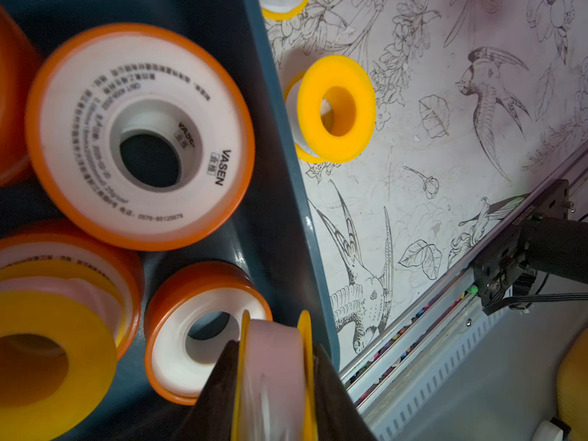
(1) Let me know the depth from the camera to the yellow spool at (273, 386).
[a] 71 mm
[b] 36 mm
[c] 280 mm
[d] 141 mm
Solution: a
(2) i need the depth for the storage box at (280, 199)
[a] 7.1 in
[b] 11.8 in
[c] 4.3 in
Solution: c
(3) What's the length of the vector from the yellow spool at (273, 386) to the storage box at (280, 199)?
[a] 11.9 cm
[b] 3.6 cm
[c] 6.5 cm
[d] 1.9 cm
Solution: c
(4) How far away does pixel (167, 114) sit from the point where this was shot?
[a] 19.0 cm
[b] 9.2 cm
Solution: b
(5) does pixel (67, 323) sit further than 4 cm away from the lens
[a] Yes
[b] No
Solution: a
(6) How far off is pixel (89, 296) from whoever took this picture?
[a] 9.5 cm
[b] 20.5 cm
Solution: a
